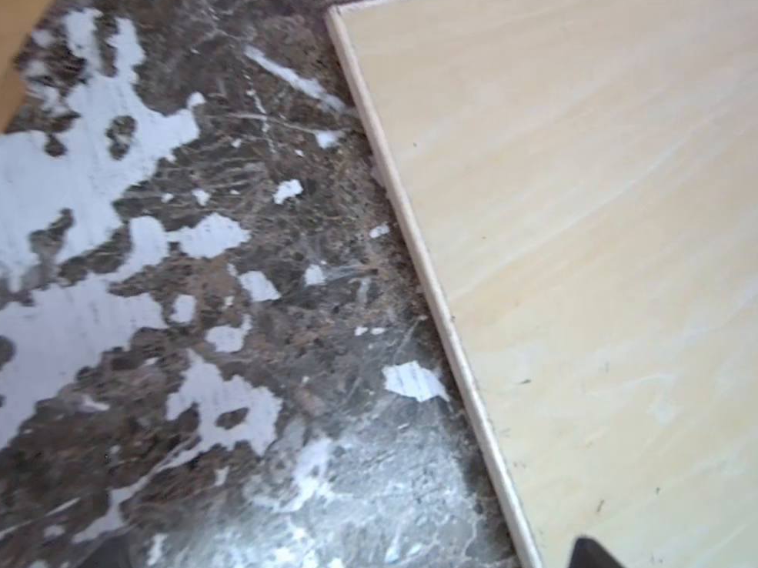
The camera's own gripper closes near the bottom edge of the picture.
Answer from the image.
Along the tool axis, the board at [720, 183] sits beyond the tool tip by 18.8 cm.
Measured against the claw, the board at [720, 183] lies right.
